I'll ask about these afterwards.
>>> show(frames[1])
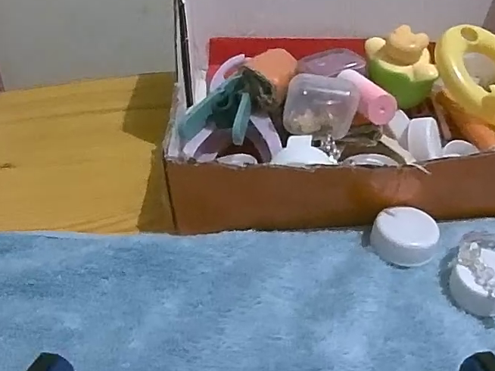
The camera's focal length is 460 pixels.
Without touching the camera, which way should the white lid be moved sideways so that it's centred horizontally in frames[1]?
left

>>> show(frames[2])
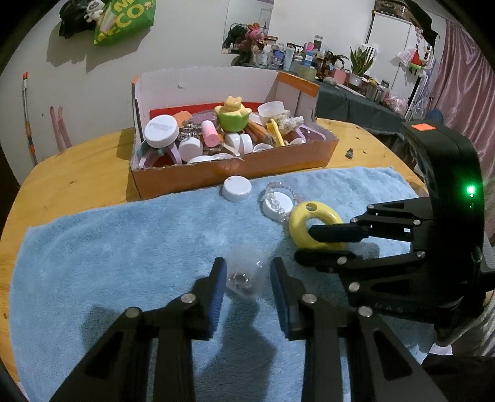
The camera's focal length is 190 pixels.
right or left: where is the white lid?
left

